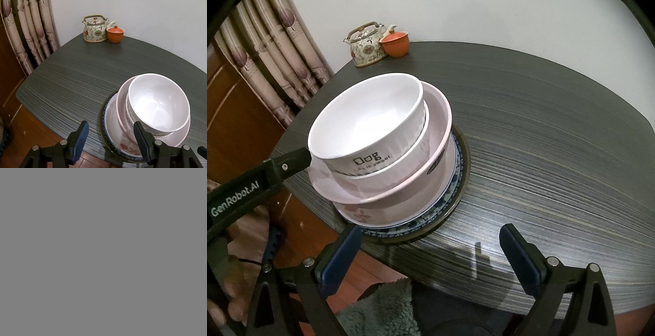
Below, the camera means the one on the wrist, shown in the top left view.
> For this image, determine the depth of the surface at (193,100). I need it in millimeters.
261
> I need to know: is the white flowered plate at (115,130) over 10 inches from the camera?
no
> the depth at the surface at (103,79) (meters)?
0.318
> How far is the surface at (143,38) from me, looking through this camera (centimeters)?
50.1
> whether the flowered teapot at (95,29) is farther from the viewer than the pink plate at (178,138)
yes
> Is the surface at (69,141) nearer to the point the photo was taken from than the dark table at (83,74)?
yes
